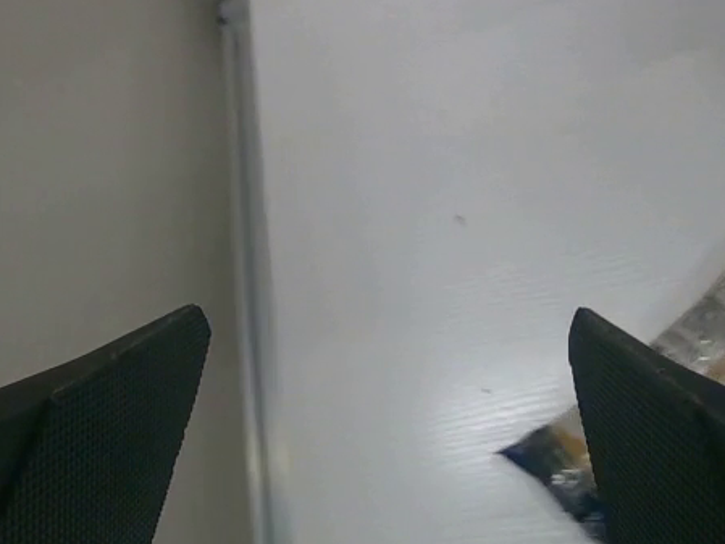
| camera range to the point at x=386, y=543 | 403 millimetres |
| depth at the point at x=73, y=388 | 96 millimetres |
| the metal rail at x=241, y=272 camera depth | 498 millimetres |
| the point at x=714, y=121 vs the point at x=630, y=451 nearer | the point at x=630, y=451 |
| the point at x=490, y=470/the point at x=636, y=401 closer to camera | the point at x=636, y=401 |
